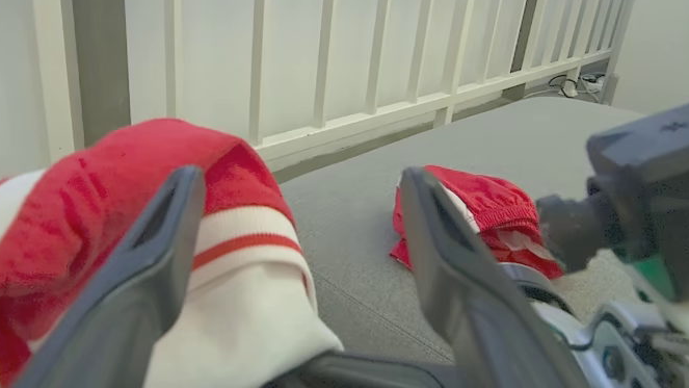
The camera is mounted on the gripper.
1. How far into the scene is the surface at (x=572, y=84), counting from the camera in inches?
92.9
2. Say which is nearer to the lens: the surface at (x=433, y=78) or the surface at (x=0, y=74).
surface at (x=0, y=74)
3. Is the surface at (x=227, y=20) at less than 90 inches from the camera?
Yes.
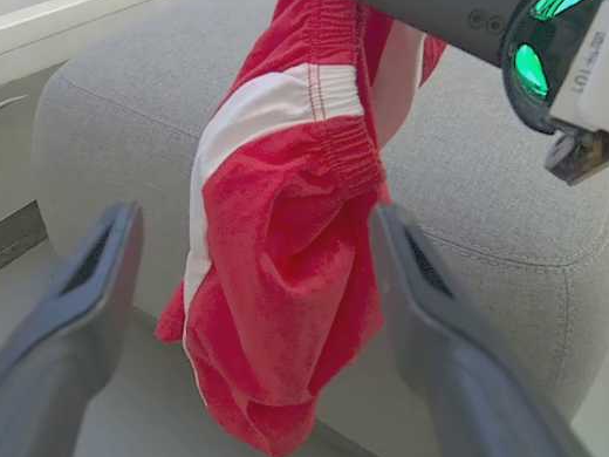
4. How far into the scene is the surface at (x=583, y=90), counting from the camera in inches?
5.8
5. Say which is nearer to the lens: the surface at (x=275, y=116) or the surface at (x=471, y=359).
surface at (x=471, y=359)
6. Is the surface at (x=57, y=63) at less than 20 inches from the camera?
No.
